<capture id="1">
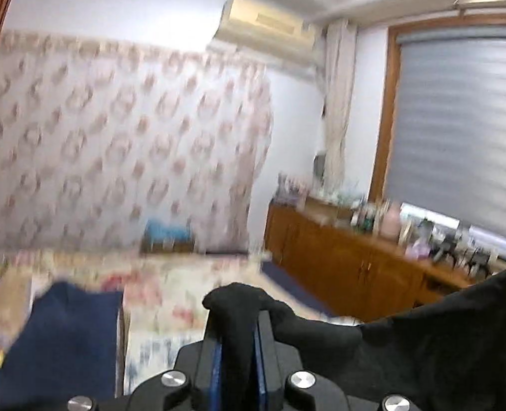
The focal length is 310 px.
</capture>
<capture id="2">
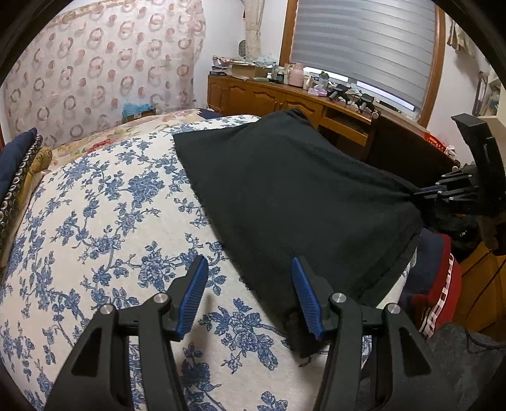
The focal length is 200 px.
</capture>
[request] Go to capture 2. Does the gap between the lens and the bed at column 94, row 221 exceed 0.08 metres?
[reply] yes
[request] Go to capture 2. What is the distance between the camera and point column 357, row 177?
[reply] 0.23 metres
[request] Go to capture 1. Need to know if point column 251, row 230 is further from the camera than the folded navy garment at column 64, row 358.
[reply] yes
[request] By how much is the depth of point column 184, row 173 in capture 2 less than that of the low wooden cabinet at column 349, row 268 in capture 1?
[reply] 1.58 metres
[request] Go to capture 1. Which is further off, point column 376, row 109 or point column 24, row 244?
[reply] point column 376, row 109
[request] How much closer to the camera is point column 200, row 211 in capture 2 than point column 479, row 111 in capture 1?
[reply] 1.28 metres
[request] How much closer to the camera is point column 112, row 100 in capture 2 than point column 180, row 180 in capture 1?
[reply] 0.94 metres
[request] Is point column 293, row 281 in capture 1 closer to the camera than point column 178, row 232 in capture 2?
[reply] no
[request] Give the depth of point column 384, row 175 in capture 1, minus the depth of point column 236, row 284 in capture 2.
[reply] 2.03 metres
